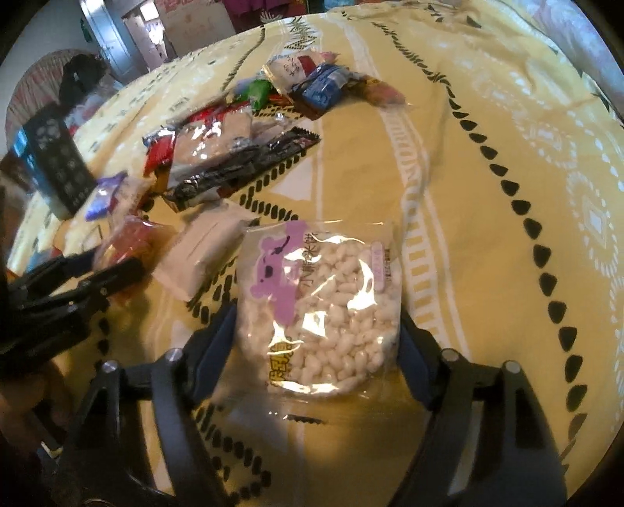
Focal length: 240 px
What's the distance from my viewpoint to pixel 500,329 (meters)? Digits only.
0.086

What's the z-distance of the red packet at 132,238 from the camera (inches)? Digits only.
5.7

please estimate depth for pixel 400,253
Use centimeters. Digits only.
12.0

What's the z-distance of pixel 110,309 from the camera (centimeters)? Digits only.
14.2

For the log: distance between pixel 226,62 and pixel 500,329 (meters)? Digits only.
0.634

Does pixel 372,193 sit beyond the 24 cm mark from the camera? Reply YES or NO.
NO.

